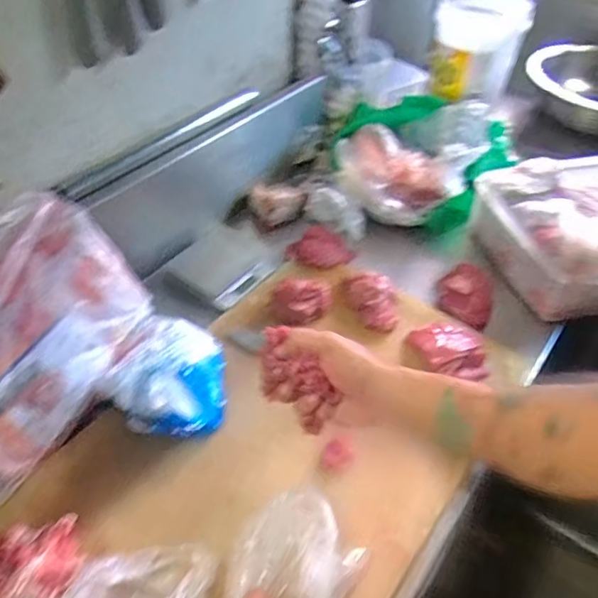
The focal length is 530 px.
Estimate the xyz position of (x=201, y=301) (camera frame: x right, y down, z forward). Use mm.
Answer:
(-136, 3, 746)

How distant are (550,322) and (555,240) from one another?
113mm

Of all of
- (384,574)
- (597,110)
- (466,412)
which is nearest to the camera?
(466,412)

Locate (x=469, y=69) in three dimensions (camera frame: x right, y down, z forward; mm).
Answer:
(359, -485, 1129)

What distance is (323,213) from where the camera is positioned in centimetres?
82.5

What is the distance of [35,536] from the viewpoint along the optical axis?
491mm

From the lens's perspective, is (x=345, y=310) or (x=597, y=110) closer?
(x=345, y=310)

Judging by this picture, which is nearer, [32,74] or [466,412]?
[466,412]

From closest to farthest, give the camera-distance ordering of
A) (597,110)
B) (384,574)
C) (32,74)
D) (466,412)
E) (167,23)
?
(466,412) < (384,574) < (32,74) < (167,23) < (597,110)

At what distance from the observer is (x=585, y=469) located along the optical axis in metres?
0.385

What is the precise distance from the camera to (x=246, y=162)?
866mm

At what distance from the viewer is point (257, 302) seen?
2.326ft

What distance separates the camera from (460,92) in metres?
1.041

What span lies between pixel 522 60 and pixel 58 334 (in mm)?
1091

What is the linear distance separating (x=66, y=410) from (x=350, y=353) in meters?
0.322

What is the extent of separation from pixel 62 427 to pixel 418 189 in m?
0.607

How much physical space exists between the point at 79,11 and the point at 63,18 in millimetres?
20

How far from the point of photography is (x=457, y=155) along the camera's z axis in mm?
876

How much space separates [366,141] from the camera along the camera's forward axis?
2.905ft

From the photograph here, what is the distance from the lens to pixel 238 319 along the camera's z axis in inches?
27.41

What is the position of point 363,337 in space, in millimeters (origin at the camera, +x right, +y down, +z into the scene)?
(84, 50, 691)

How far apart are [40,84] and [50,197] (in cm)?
12.0

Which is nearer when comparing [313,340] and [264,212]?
[313,340]
